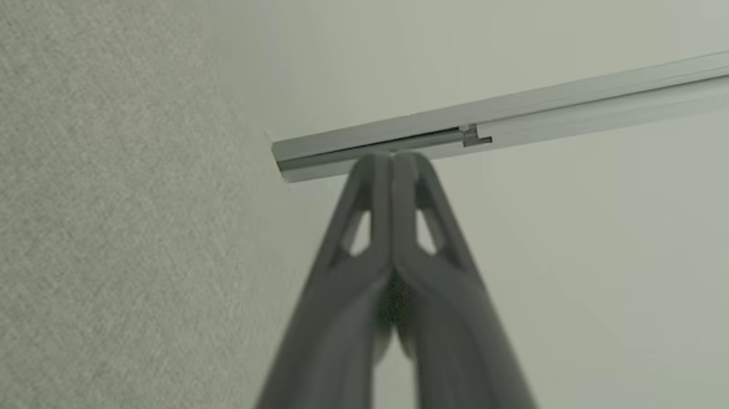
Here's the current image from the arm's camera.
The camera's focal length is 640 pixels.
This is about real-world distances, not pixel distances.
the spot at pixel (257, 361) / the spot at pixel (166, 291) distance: 9.2 cm
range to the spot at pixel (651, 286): 84.2 cm
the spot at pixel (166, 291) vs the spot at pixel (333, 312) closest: the spot at pixel (333, 312)
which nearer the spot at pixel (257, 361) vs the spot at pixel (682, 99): the spot at pixel (257, 361)
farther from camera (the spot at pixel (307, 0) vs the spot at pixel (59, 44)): the spot at pixel (307, 0)
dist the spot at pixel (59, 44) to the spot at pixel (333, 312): 21.8 cm
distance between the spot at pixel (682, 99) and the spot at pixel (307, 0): 43.9 cm
